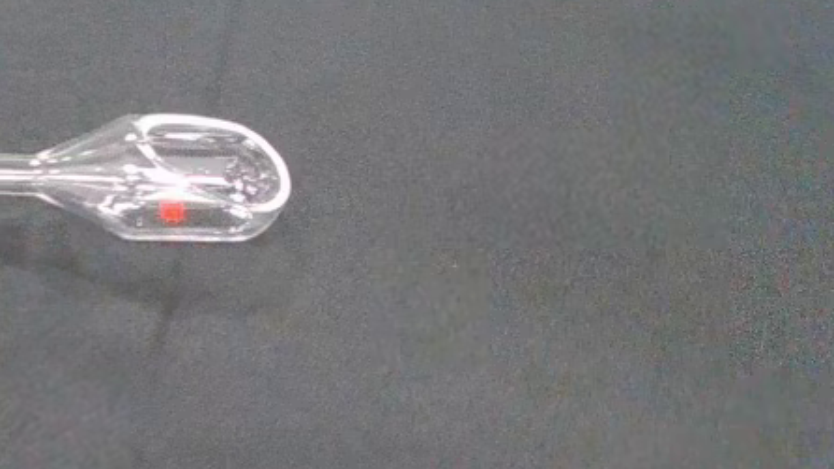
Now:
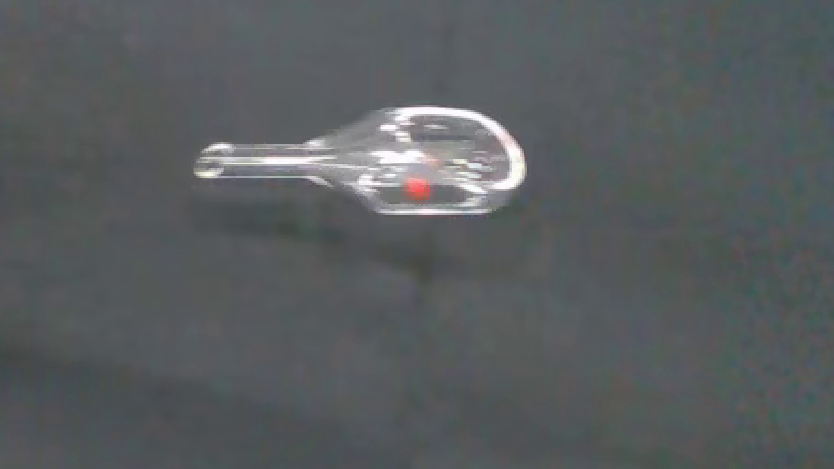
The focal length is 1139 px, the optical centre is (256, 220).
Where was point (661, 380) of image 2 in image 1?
[436, 435]
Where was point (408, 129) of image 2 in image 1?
[158, 142]
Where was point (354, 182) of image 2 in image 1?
[92, 202]
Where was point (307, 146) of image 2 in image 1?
[35, 158]
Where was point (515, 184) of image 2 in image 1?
[280, 206]
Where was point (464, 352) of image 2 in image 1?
[210, 403]
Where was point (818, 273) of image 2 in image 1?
[617, 313]
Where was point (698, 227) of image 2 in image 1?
[489, 259]
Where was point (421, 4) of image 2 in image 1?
[198, 6]
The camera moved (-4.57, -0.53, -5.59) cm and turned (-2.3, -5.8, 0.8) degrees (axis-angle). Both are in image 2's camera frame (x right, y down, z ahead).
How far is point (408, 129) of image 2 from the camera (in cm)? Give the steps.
Same point in image 1: (158, 142)
Lens distortion: small
With the camera's turn undone = (158, 142) rotated by (2.3, 5.8, -0.8) degrees = (272, 97)
Parallax in x = 272 − 408 = -136 px
Pixels from centre = 272 − 256 = 16 px
Depth = (focal length × move right − pixels from centre × move ahead) ÷ parallax = (1139 × (-4.57) − 16 × (-5.59)) ÷ (-136) = (-5205.23 − (-89.44)) ÷ (-136) = -5115.79 ÷ (-136) = 37.6 cm
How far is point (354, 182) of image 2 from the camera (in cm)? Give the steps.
Same point in image 1: (92, 202)
Lens distortion: small
With the camera's turn undone = (92, 202) rotated by (2.3, 5.8, -0.8) degrees = (208, 158)
Parallax in x = 208 − 354 = -146 px
Pixels from centre = 208 − 256 = -48 px
Depth = (focal length × move right − pixels from centre × move ahead) ÷ parallax = (1139 × (-4.57) − (-48) × (-5.59)) ÷ (-146) = (-5205.23 − 268.32) ÷ (-146) = -5473.55 ÷ (-146) = 37.5 cm
